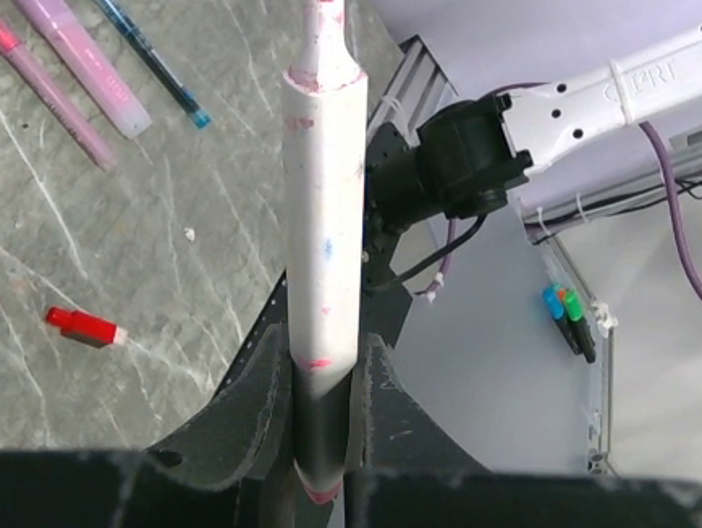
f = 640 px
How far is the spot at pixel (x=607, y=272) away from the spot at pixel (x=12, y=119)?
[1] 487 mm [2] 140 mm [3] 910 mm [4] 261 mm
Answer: 3
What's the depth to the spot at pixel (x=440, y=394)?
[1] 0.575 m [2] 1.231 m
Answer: 1
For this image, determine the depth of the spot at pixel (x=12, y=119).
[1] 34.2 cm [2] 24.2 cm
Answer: 1
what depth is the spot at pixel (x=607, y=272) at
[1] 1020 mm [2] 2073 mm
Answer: 1
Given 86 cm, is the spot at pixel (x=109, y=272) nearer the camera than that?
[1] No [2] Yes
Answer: 2
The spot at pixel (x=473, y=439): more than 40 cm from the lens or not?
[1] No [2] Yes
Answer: 2
